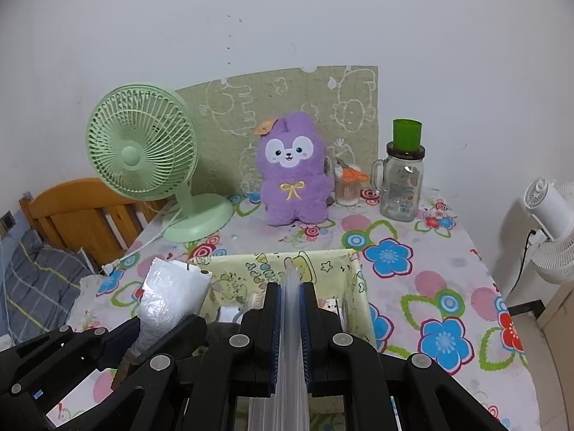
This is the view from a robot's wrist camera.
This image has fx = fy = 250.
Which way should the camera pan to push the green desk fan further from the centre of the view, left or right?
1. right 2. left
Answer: 1. right
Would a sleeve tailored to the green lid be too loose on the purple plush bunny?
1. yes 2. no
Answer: 2. no
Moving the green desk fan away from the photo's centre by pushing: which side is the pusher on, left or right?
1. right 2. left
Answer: 1. right
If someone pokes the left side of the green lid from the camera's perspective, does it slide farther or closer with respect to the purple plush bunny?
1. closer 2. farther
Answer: 2. farther
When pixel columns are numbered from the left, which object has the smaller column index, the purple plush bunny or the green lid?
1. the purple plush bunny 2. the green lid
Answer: 1. the purple plush bunny
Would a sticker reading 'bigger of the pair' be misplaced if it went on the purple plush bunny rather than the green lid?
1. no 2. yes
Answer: 1. no
